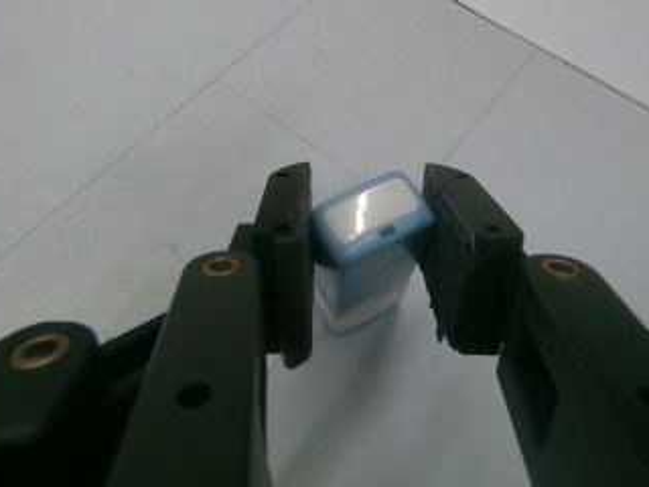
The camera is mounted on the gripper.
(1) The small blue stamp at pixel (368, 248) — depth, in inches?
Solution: 3.8
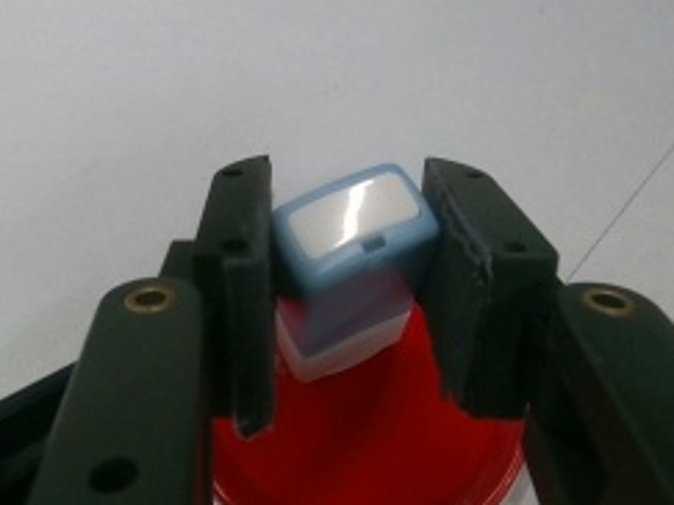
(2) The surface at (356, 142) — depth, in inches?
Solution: 6.9
